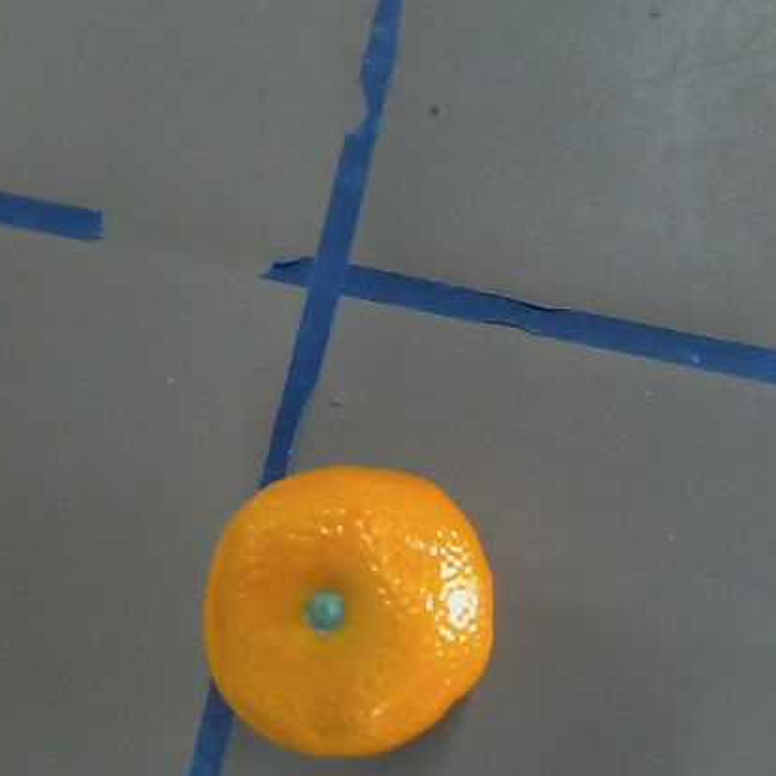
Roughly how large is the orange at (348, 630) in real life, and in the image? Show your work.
Actual span ~ 6.7 cm
Edges: (348, 468), (348, 754)
Apparent span = 754 - 468 = 286 px
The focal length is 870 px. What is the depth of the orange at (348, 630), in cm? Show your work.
Depth = focal length * actual span / apparent span = 870 * 6.7 / 286 = 20.4 cm
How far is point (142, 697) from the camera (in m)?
0.257
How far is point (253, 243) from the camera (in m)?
0.268
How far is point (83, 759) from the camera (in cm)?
25.5
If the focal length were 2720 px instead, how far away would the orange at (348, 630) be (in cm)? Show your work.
Depth = focal length * actual span / apparent span = 2720 * 6.7 / 286 = 63.7 cm
